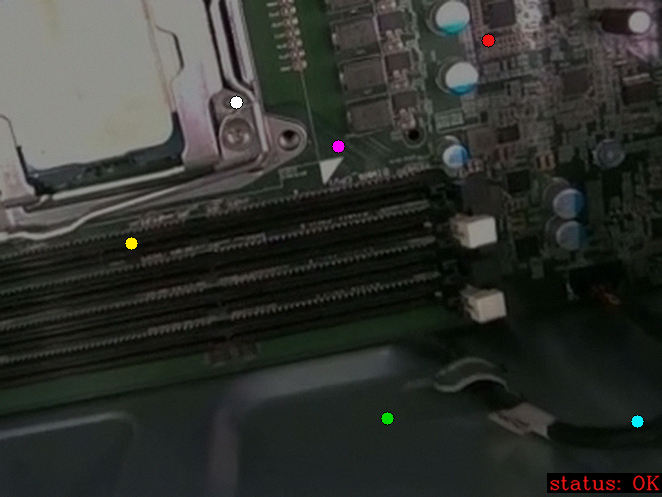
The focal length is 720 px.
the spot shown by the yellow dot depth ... 19.1 cm
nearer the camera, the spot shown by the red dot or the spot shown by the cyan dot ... the spot shown by the cyan dot
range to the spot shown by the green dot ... 18.3 cm
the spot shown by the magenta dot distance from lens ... 18.8 cm
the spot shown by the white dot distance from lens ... 17.8 cm
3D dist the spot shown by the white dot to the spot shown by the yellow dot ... 4.8 cm
